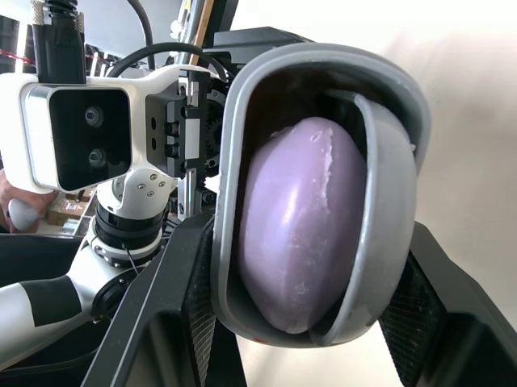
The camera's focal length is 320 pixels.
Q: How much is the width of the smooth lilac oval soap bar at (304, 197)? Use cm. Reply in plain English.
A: The width across the smooth lilac oval soap bar at (304, 197) works out to 2.2 cm.
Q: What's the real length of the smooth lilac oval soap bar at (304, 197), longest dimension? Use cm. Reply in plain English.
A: Based on the photo, the length of the smooth lilac oval soap bar at (304, 197) is estimated at 4.3 cm.
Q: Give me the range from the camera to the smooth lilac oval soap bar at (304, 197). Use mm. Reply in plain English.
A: The z-distance from the camera to the smooth lilac oval soap bar at (304, 197) is 56 mm.
